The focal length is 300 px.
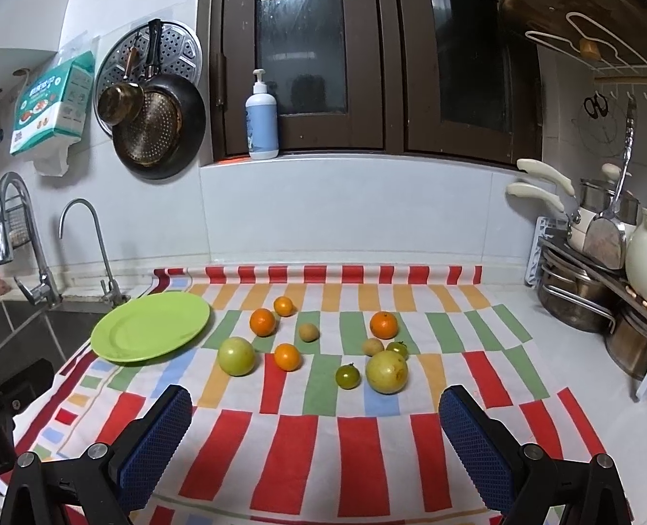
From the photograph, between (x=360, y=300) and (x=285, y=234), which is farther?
(x=285, y=234)

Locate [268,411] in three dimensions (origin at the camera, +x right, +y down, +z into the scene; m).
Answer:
(-0.059, 0.160, 0.292)

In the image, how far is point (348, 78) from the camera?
53.4 centimetres

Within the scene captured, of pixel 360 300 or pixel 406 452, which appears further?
pixel 360 300

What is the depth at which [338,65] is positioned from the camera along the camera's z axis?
1.744ft

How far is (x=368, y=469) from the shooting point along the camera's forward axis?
0.223 m

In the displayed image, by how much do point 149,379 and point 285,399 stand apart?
0.188 m

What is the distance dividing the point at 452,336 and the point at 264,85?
0.551m

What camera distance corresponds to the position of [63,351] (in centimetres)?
38.3

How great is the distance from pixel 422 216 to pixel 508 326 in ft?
0.866

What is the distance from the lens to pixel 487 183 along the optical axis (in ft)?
1.742

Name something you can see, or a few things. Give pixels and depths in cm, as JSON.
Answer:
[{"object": "big yellow-green fruit", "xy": [237, 356], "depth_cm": 33.8}, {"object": "empty green plate", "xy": [151, 326], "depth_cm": 44.3}]

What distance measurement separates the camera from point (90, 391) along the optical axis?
0.289 m

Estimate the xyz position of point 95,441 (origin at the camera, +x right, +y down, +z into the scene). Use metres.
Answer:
(-0.259, 0.193, 0.219)

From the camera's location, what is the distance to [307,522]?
17.2 cm

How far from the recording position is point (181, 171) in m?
0.545

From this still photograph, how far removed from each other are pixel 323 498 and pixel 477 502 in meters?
0.139

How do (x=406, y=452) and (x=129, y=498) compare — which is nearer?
(x=129, y=498)
